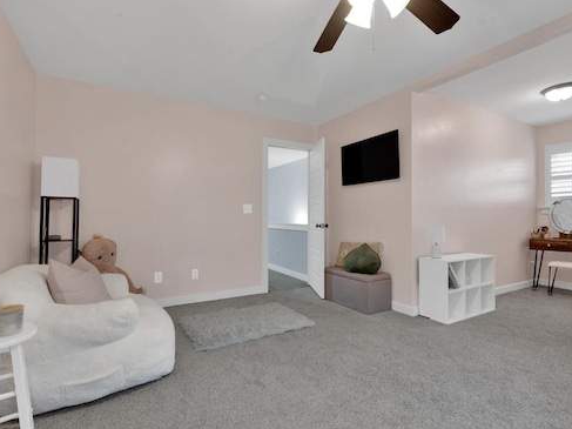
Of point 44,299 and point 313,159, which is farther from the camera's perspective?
point 313,159

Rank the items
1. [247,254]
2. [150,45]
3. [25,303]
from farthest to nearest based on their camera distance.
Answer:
[247,254], [150,45], [25,303]

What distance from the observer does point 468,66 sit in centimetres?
285

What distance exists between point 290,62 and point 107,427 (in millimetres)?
3077

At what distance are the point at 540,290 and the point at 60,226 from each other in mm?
6113

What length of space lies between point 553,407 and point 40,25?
4.17 m

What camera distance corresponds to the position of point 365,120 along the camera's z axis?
3970 mm

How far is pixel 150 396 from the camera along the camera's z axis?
183cm

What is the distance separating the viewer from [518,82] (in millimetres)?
3380

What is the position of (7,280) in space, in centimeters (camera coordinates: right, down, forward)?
(-155, 36, 172)

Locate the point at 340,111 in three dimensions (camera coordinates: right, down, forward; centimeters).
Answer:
(72, -139, 418)

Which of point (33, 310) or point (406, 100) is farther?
point (406, 100)

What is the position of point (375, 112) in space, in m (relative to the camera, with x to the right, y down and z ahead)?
(1.09, -1.25, 3.82)

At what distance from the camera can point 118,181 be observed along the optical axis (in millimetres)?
3386

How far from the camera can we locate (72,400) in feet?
5.48

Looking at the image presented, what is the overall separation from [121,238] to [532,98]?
506 cm

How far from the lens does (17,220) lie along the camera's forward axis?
255 cm

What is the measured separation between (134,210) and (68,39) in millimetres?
1695

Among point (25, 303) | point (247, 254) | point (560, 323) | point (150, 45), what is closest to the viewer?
point (25, 303)

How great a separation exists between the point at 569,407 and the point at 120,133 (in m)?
4.23

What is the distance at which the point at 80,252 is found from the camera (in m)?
3.08

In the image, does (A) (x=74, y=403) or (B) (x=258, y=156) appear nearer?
(A) (x=74, y=403)

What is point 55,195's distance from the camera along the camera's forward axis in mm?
2721
